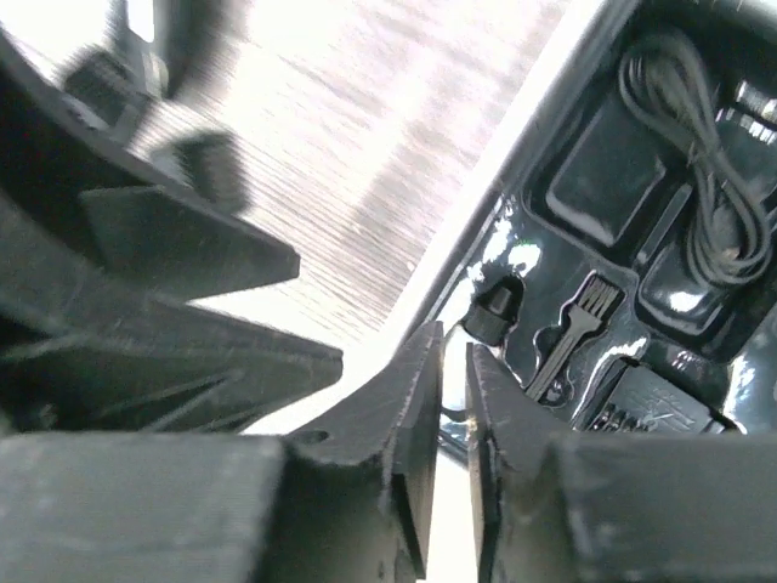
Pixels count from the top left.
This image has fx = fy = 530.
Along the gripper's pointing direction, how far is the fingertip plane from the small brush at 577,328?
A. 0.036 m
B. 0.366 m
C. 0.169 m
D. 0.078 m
A.
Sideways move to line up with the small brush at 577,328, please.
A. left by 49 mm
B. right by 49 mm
B.
